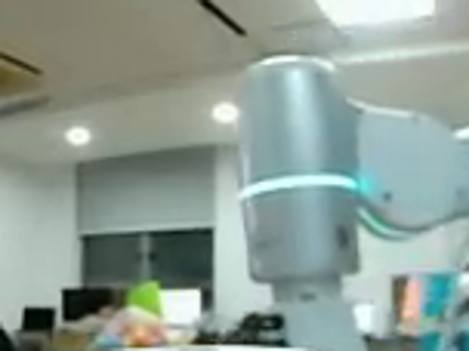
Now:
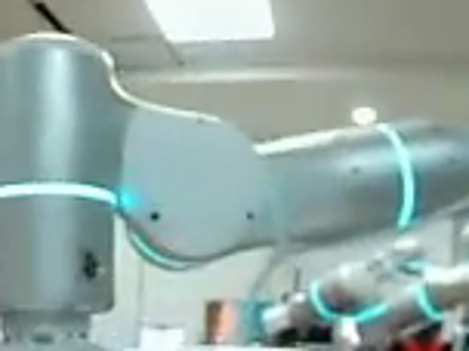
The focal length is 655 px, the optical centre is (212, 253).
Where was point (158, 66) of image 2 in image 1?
[329, 49]
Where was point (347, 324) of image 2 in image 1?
out of view
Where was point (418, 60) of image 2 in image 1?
out of view
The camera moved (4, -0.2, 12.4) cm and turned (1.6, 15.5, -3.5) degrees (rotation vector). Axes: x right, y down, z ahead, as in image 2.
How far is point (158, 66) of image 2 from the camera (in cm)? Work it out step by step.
In image 1: (329, 49)
Lens distortion: too large to triangulate
Depth by eye ≈ 398.5 cm
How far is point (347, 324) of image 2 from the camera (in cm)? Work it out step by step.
In image 1: out of view, so can't triangulate
Depth by eye ≈ 162.4 cm
